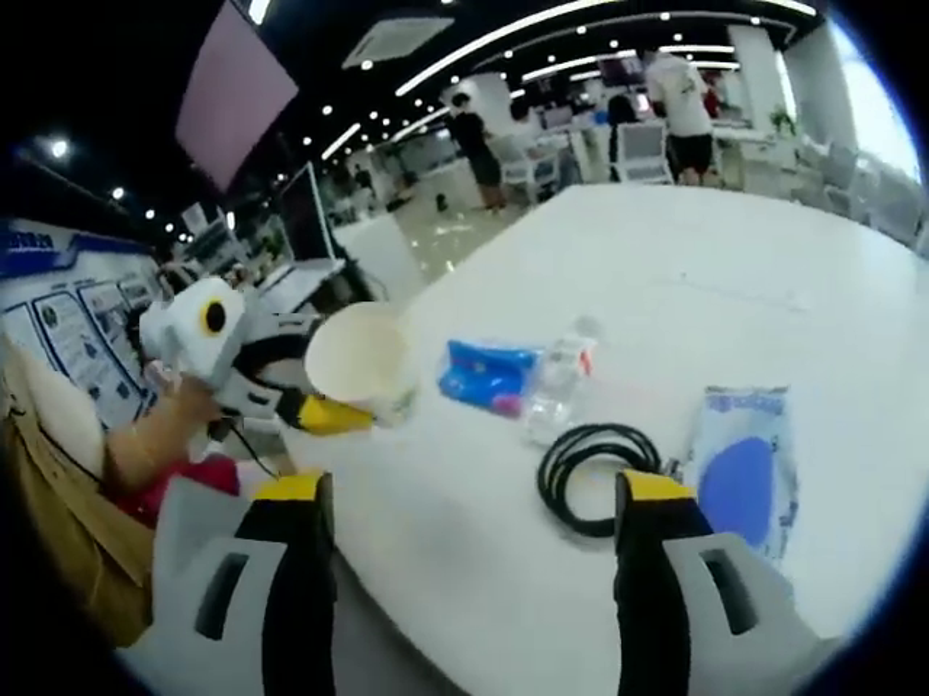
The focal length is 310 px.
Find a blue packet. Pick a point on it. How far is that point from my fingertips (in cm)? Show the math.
Where the fingertips would meet: pixel (495, 467), depth ≈ 12.8 cm
Blue packet: pixel (486, 374), depth ≈ 38.3 cm
Ahead = object depth - fingertip depth = 38.3 - 12.8 = 25.5 cm
Right of the fingertips ≈ 0.9 cm
Down from the fingertips ≈ -1.5 cm
Total distance = √(ahead² + right² + down²) = √(25.5² + 0.9² + (-1.5)²) = 25.6 cm
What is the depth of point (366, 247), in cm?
189.2
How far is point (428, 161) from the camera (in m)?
4.543
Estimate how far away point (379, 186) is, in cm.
465.7
